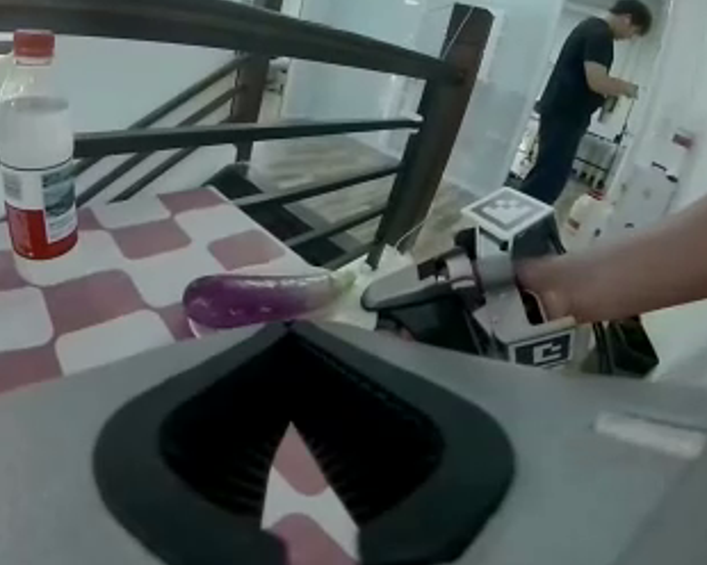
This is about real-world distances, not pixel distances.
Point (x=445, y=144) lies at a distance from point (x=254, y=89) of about 147 centimetres.
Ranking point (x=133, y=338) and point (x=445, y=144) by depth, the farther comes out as point (x=445, y=144).
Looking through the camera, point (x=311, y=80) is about 357 centimetres away.
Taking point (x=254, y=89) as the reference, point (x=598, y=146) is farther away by 176 centimetres.
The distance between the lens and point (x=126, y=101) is 144 centimetres.
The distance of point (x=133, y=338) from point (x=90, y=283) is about 8 centimetres.
